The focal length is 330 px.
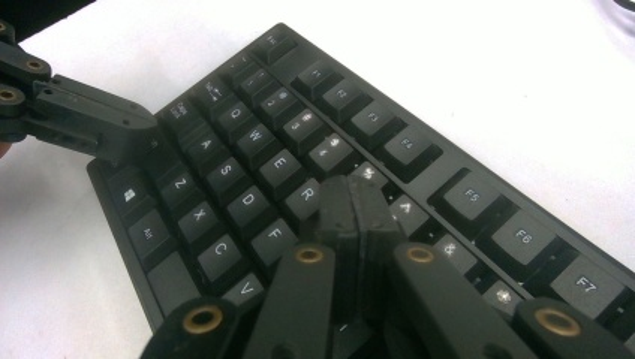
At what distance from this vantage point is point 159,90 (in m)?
0.202

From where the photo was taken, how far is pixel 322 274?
0.062 m

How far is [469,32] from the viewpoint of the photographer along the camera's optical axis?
174 mm

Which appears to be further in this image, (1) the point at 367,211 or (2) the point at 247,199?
(2) the point at 247,199

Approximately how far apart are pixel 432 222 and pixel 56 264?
172 millimetres

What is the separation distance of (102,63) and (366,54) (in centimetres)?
18.6

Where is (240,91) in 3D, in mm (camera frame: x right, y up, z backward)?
(-37, 43, -158)

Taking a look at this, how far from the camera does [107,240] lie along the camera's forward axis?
0.510 feet

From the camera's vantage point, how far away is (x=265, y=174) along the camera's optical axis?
0.129 m

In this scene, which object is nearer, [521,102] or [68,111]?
[68,111]

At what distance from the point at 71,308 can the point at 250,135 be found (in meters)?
0.110

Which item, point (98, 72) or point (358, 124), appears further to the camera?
point (98, 72)

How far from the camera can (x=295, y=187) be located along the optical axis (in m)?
0.125

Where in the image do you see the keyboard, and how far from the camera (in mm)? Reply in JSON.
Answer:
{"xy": [247, 150], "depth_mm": 137}

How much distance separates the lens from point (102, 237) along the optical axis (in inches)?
6.17

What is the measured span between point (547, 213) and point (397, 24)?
0.136 meters

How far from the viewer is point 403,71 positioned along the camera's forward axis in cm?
17.0

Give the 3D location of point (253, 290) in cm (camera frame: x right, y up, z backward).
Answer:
(-2.1, -3.7, -10.9)
